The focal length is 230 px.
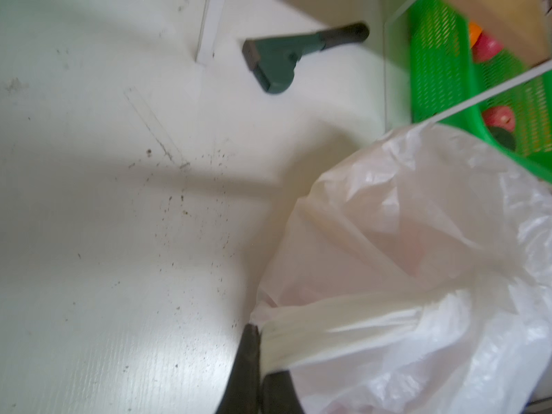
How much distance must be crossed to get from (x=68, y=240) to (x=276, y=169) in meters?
0.202

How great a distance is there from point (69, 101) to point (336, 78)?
0.315 meters

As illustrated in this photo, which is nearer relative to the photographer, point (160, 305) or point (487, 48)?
point (160, 305)

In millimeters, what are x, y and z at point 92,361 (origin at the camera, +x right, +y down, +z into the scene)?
(-143, 112, 169)

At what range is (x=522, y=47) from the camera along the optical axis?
0.211m

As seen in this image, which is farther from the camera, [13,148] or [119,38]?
[119,38]

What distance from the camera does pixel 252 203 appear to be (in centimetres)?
24.8

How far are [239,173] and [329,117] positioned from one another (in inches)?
6.05

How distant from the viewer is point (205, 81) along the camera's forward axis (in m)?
0.246

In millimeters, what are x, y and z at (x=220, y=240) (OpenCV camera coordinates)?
(-56, 32, 228)

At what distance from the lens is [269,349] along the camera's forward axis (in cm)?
7.7

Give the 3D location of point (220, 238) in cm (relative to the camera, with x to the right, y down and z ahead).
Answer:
(-5.6, 3.0, 22.8)

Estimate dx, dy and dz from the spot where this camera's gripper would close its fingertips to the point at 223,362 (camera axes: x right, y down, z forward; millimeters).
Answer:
(-43, 85, 118)

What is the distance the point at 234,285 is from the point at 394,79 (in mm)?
392

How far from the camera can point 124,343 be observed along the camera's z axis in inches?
7.10

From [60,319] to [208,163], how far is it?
0.169 m

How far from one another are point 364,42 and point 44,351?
1.677ft

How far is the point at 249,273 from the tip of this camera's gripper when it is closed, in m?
0.144

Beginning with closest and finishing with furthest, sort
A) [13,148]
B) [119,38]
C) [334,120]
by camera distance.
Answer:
[13,148]
[119,38]
[334,120]

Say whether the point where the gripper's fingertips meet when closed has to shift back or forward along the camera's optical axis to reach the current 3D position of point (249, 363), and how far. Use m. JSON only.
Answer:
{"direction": "back", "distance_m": 0.023}

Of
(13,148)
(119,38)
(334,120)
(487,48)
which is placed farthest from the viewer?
(487,48)

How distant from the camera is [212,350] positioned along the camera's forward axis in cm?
20.9

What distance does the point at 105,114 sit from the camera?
19.9 cm

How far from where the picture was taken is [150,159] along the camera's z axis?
210 mm

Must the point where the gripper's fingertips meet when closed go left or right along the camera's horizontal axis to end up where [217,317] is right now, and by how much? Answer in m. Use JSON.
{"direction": "left", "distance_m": 0.048}

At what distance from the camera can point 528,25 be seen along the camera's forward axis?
21.3 centimetres
